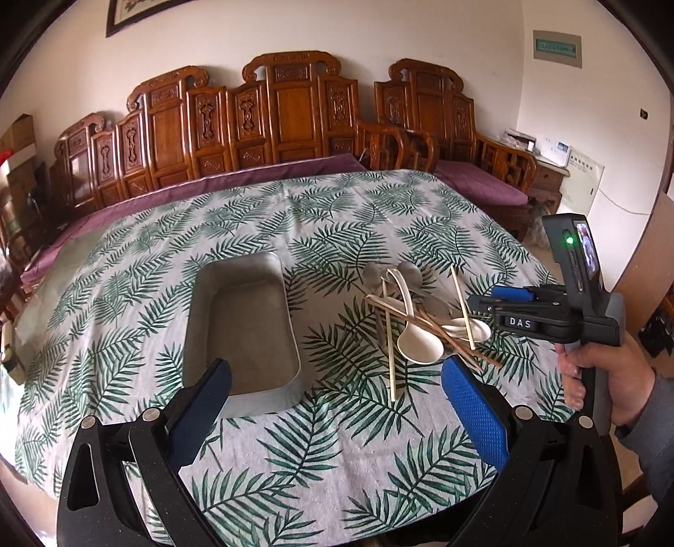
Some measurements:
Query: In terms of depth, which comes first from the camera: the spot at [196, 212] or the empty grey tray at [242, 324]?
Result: The empty grey tray at [242, 324] is in front.
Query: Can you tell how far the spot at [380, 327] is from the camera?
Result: 32.7cm or so.
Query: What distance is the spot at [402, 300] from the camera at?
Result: Roughly 35.9cm.
